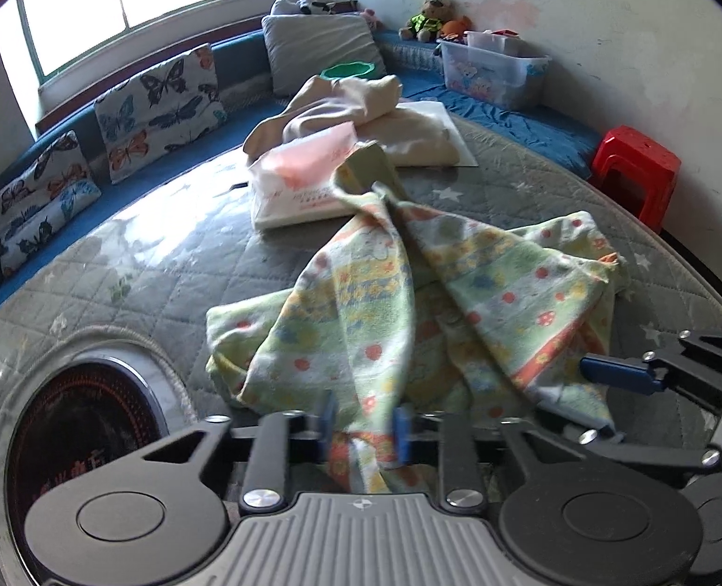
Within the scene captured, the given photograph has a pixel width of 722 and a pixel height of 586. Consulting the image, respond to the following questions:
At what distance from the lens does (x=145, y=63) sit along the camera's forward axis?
1367 millimetres

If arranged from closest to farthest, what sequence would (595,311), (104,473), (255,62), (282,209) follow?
(104,473)
(595,311)
(282,209)
(255,62)

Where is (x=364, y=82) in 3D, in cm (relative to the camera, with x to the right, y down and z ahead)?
(0.4, -26.8, 38.2)

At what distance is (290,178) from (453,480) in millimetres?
280

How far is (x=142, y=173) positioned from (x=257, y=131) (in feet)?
3.897

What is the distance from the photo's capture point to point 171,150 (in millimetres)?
1308

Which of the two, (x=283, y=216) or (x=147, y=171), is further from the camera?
(x=147, y=171)

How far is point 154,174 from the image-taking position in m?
1.185

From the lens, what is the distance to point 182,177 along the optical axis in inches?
16.49

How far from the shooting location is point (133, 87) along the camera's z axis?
111.4 centimetres

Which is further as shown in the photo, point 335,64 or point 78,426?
point 335,64

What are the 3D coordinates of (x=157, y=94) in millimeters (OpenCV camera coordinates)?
(-923, -921, 1191)

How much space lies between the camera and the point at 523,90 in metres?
1.114

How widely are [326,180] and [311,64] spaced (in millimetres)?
1591

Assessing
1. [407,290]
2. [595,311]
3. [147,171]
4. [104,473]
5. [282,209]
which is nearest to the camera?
[104,473]

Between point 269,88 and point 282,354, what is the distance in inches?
70.57

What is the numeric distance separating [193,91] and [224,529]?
1755 millimetres

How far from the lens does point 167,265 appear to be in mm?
304

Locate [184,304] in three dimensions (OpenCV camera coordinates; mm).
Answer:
(-150, 9, 270)

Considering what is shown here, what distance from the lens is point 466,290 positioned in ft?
0.691

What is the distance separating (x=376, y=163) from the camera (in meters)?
0.271

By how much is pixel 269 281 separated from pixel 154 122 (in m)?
1.506
